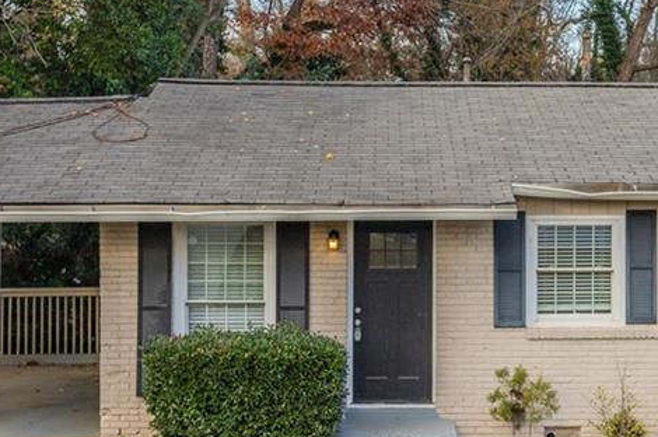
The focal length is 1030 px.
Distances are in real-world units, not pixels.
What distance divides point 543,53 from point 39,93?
1280 centimetres

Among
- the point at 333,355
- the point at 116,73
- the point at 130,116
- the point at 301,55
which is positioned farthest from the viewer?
the point at 301,55

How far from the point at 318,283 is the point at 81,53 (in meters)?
8.94

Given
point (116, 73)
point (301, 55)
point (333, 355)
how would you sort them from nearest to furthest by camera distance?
point (333, 355)
point (116, 73)
point (301, 55)

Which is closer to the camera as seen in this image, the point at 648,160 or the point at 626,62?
the point at 648,160

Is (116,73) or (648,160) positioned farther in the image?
(116,73)

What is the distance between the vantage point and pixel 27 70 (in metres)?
18.2

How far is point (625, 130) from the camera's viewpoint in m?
12.2

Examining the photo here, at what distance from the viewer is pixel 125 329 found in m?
11.0

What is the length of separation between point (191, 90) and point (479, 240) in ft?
17.2

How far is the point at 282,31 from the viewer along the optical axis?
24853 mm

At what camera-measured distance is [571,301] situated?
10822mm

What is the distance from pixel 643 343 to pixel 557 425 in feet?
4.08

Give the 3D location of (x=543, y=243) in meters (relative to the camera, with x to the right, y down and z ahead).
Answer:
(2.30, 0.27, 10.86)

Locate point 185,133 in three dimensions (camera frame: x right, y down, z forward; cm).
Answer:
(-167, -100, 1238)

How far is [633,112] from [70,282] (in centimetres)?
1045

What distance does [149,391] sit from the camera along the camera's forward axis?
406 inches

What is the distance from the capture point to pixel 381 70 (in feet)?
81.3

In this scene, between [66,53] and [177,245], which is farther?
[66,53]

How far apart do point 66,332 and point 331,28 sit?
10905 mm

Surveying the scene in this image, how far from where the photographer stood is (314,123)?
12.9 m

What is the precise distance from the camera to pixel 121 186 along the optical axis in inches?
425

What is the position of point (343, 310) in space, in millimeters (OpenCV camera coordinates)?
(166, 965, 10939)
